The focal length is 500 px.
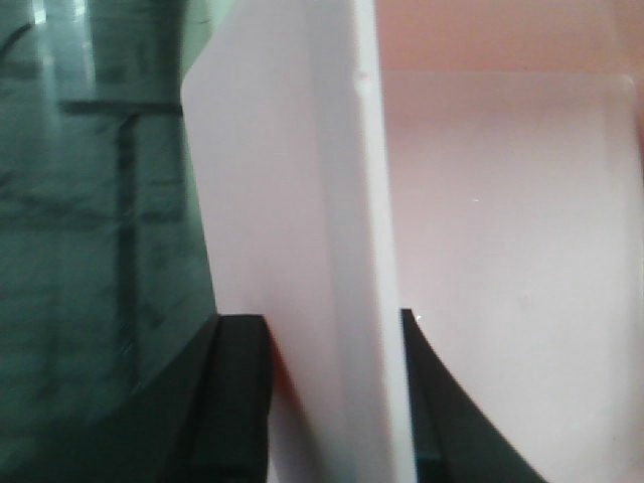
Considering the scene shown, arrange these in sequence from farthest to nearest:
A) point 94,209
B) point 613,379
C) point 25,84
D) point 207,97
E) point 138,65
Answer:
point 138,65 > point 25,84 > point 94,209 > point 613,379 > point 207,97

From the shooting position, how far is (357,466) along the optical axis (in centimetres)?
8.0

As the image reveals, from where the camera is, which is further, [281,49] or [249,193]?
[249,193]

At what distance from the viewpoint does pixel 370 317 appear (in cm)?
7.3

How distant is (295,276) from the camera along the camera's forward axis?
0.330 ft

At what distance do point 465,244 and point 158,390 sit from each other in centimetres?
18.5

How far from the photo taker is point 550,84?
0.243 metres

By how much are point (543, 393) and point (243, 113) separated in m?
0.208

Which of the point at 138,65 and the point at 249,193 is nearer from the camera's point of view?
the point at 249,193

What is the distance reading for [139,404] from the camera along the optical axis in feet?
0.250

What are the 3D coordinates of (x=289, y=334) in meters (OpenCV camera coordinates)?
(-0.005, 0.024, 0.103)

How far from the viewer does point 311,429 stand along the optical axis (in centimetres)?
9.8

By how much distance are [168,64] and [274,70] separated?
1.544 ft

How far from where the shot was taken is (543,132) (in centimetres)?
24.3

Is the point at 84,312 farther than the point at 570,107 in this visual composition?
Yes

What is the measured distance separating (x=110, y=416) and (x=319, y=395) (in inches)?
1.44

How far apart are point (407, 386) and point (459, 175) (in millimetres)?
175

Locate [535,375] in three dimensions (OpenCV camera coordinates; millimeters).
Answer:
(108, 76, 242)

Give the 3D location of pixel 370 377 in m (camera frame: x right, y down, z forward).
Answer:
(0.009, 0.024, 0.074)

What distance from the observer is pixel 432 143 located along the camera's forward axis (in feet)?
0.731

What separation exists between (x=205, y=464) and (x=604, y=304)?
24.2 cm

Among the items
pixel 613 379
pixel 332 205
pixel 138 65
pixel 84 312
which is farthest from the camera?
pixel 138 65

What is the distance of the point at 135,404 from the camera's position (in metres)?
0.077
